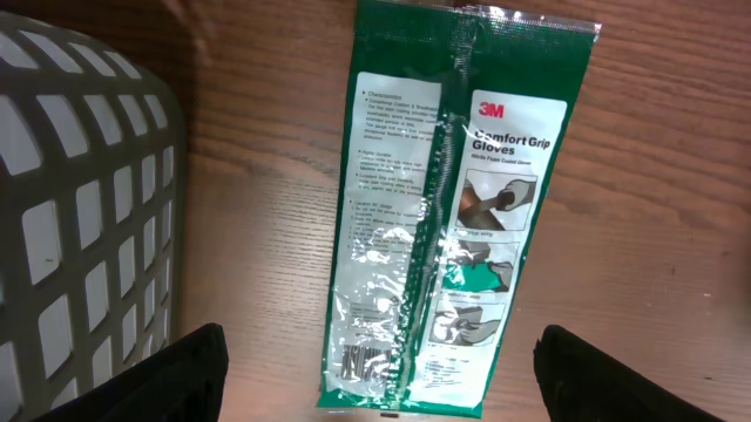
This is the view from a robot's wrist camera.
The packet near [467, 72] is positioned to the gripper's right.
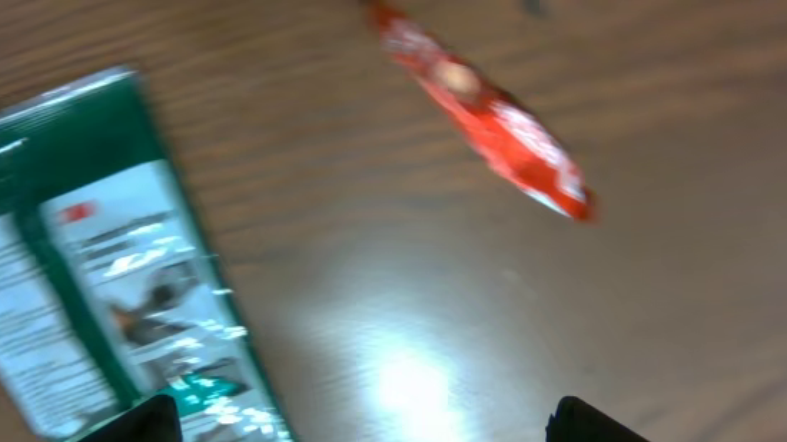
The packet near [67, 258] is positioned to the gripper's left.
